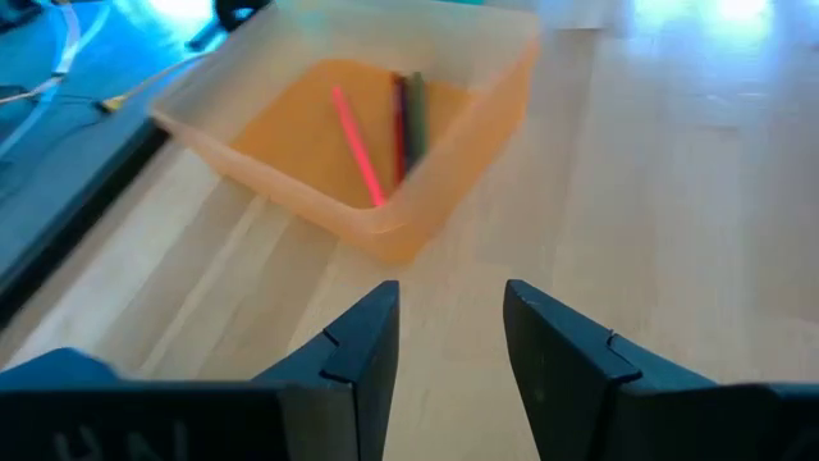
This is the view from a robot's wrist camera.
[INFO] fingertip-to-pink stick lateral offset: Left 7.0 centimetres
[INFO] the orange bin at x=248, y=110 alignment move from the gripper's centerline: Left 16.8 centimetres / up 3.3 centimetres
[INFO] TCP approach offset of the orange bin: 31.2 centimetres
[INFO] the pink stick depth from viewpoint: 36.5 centimetres
